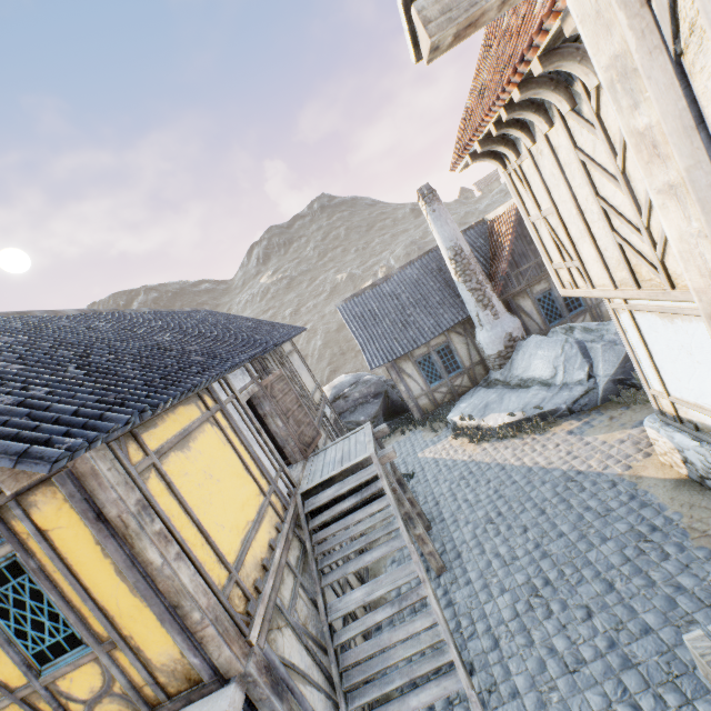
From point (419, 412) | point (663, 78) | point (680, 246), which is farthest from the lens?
point (419, 412)

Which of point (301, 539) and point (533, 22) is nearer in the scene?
point (533, 22)

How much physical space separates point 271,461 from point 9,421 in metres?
4.60

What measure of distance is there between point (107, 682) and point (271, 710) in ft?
5.87

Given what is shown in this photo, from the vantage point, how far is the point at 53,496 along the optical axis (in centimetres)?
349

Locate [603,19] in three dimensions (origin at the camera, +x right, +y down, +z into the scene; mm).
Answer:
(1265, -1712, 1811)

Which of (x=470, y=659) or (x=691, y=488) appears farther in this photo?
(x=691, y=488)

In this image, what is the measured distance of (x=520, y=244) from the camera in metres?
13.3

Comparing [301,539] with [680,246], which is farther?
[301,539]

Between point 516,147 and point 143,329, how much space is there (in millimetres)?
8065

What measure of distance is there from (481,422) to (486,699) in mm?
7626

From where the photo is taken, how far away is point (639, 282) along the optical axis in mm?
4414

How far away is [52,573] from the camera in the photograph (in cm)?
362

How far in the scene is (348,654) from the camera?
204 inches

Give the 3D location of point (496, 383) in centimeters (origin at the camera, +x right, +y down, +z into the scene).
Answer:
(539, 109, 1364)

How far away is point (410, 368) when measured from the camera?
48.4 ft

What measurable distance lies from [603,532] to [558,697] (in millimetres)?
2806

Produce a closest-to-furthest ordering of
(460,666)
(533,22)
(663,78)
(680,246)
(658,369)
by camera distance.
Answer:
1. (663,78)
2. (680,246)
3. (533,22)
4. (460,666)
5. (658,369)

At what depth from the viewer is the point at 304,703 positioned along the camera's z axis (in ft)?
14.1

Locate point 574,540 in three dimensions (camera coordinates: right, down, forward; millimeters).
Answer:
(4038, 3404, 6543)

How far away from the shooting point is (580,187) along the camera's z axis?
4512 millimetres

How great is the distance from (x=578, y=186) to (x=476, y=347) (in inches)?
411

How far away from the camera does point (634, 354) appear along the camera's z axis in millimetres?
6418
